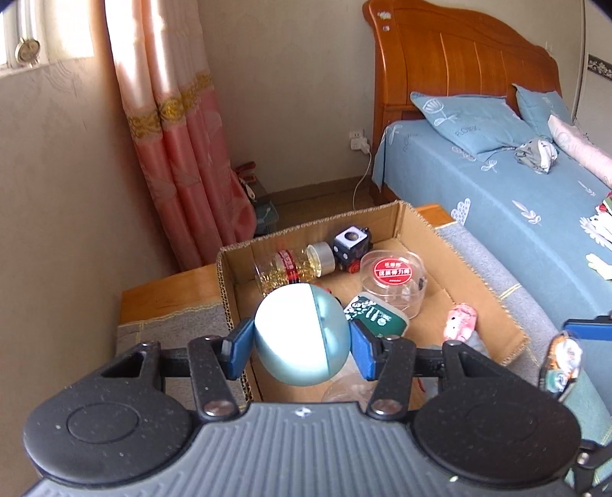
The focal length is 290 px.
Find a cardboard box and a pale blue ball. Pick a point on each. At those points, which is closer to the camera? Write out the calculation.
Cardboard box: at (405, 220), depth: about 36.9 cm
Pale blue ball: at (301, 335), depth: about 13.1 cm
Compare the depths: 13.1 < 36.9
Closer to the camera: pale blue ball
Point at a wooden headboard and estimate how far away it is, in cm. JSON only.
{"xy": [459, 69], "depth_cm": 100.4}
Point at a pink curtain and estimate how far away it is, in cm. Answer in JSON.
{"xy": [179, 152], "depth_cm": 50.7}
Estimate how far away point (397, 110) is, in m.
1.077
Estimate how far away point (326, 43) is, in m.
0.970
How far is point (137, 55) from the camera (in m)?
0.339
